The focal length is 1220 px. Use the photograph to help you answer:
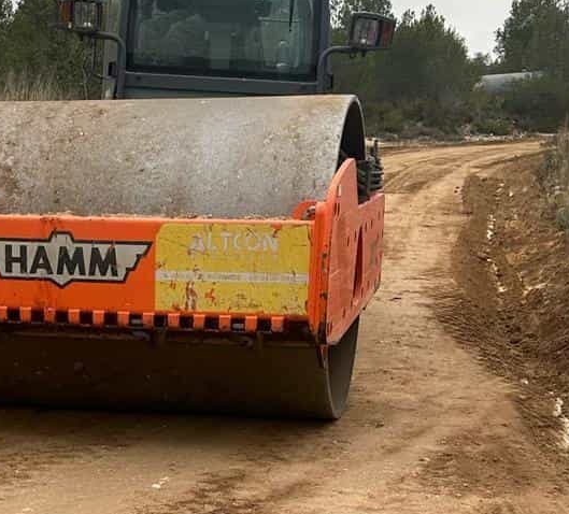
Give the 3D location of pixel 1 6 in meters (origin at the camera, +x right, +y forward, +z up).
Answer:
(-6.80, 28.80, 6.04)

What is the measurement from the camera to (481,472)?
565cm

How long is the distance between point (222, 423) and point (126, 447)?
0.65 m

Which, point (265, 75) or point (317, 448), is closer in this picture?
point (317, 448)

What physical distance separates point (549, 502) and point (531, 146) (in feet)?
88.2

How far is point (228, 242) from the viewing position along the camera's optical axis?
5051 mm

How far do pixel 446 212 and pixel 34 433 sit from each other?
480 inches

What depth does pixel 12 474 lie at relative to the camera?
16.6 feet

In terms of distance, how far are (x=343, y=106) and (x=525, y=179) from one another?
52.9ft

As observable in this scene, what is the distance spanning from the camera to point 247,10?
7.43 metres

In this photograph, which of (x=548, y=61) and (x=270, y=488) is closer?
(x=270, y=488)

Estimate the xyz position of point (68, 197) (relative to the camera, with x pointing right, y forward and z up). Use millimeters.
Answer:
(-1009, 5626, 280)

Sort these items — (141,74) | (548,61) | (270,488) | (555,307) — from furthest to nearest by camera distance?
(548,61) → (555,307) → (141,74) → (270,488)

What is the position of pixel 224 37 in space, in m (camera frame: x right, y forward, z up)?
(-0.37, 7.40, 1.34)

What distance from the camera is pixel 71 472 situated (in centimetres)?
511

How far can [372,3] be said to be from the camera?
43527mm

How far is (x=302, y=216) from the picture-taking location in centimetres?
520

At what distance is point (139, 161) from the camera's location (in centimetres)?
568

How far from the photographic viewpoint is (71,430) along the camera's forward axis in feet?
19.0

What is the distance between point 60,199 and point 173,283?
34.5 inches

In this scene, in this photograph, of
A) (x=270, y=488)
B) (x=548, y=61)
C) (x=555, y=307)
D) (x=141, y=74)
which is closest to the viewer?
(x=270, y=488)

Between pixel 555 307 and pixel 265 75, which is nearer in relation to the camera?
pixel 265 75

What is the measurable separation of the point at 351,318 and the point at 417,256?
757 centimetres
